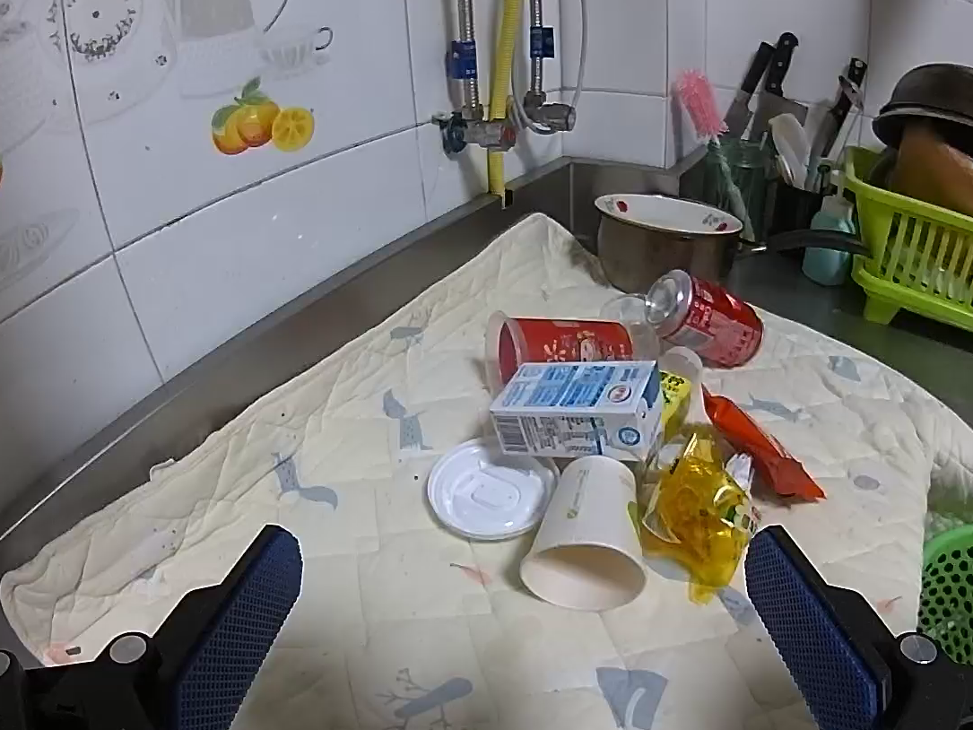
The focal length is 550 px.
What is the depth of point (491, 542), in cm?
37.3
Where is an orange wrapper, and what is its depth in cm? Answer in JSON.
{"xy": [761, 447], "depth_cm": 35.7}
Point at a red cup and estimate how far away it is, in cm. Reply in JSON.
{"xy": [564, 343], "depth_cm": 45.6}
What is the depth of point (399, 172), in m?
0.52
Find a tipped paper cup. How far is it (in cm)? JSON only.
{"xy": [586, 536], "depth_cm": 29.8}
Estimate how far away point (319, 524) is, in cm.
38.4
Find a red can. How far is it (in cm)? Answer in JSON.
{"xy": [708, 321], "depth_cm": 47.2}
